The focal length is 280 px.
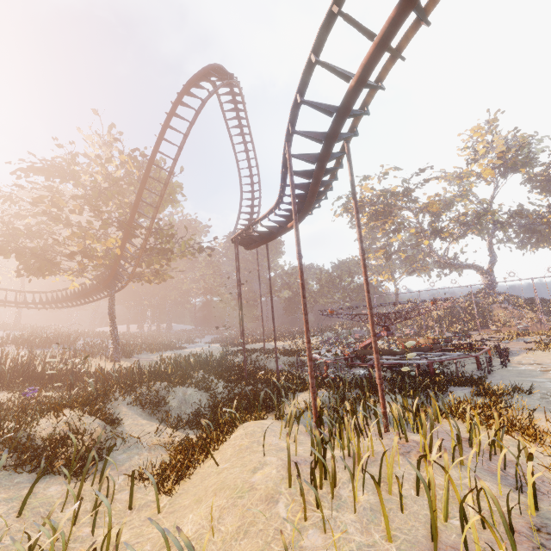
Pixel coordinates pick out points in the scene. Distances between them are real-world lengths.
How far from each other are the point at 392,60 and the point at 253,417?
38.8 feet

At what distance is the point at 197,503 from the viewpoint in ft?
18.7

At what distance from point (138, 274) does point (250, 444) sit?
25.5m

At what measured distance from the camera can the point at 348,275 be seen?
74.7 metres

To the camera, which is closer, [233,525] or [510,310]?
[233,525]

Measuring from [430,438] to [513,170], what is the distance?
5812cm

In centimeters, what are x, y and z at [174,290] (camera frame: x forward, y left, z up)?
(6906, 2536, -378)

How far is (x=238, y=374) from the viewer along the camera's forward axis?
17047mm

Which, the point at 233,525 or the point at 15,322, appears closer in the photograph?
the point at 233,525

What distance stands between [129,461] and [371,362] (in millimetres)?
12691

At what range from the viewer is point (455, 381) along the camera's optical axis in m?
13.5

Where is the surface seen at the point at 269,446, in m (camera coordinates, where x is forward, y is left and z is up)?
(7.52, 0.18, -4.66)

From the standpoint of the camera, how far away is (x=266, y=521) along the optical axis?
14.9 feet

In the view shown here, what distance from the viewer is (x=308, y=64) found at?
283 inches

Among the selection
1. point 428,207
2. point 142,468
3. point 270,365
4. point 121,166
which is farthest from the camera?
point 428,207

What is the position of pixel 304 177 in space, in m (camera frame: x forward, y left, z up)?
(10.27, -1.07, 3.64)

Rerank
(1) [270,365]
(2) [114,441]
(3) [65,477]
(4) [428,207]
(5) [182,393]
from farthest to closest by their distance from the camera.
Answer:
(4) [428,207] > (1) [270,365] > (5) [182,393] > (2) [114,441] > (3) [65,477]

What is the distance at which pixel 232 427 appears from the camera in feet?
31.0

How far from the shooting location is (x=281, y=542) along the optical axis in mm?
4078

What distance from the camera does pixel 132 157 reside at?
23.2 meters

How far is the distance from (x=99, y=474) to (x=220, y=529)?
15.1 feet

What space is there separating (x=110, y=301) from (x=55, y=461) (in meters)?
19.7

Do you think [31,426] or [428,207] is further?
[428,207]
